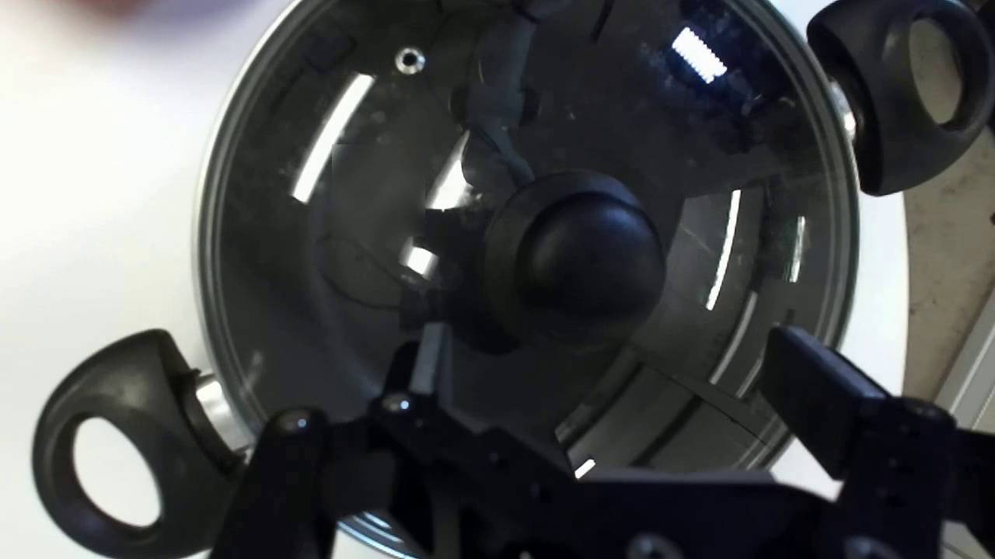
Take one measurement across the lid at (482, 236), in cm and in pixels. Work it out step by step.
Real size ≈ 24.5 cm
Opposite edges: (200, 236), (855, 236)
Size in pixels = 855 - 200 = 655 px
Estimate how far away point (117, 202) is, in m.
0.288
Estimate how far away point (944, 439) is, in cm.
10.9
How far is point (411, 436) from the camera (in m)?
0.107
